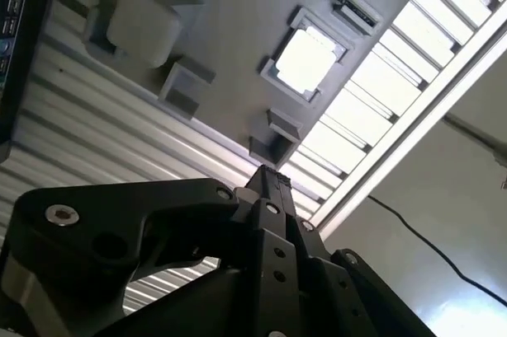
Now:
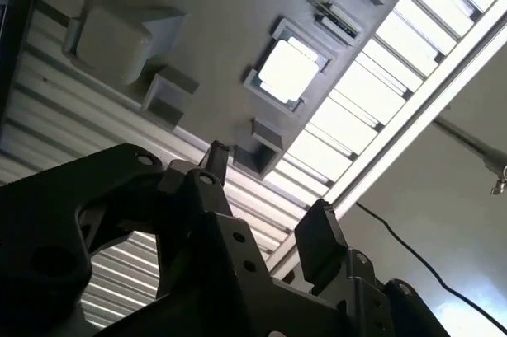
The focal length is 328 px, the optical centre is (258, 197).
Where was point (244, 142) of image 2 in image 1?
[259, 133]
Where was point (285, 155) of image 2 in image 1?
[299, 146]
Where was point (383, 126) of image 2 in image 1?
[398, 117]
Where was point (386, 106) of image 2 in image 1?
[401, 97]
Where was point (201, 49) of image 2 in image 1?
[218, 38]
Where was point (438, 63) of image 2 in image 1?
[455, 54]
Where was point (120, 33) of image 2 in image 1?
[152, 14]
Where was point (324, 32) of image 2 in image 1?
[342, 22]
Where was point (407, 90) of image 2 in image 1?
[423, 81]
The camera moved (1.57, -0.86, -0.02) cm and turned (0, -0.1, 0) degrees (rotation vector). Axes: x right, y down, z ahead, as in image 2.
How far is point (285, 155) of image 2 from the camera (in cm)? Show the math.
Match in image 1: (299, 146)
Lens distortion: small
With the camera's turn undone = (299, 146) rotated by (0, 0.1, 0) degrees = (300, 146)
Disparity in x = 300 - 285 = 15 px
Pixels from centre = 300 - 258 = 42 px
Depth = (focal length × move right - pixels from centre × move ahead) / disparity = (328 × 1.57 - 42 × (-0.02)) / 15 = (514.96 - (-0.84)) / 15 = 515.8 / 15 = 34.4 cm
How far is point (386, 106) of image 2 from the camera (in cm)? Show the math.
Match in image 1: (401, 97)
Lens distortion: small
With the camera's turn undone = (401, 97) rotated by (0, 0.1, 0) degrees = (402, 97)
Disparity in x = 402 - 386 = 16 px
Pixels from centre = 402 - 258 = 144 px
Depth = (focal length × move right - pixels from centre × move ahead) / disparity = (328 × 1.57 - 144 × (-0.02)) / 16 = (514.96 - (-2.88)) / 16 = 517.84 / 16 = 32.4 cm
